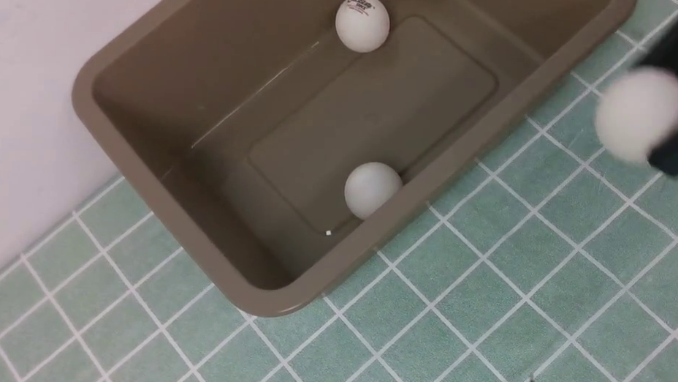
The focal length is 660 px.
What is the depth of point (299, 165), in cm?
47.1
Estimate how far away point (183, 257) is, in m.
0.47
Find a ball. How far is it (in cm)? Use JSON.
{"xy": [375, 182], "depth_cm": 42.5}
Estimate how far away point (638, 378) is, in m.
0.39
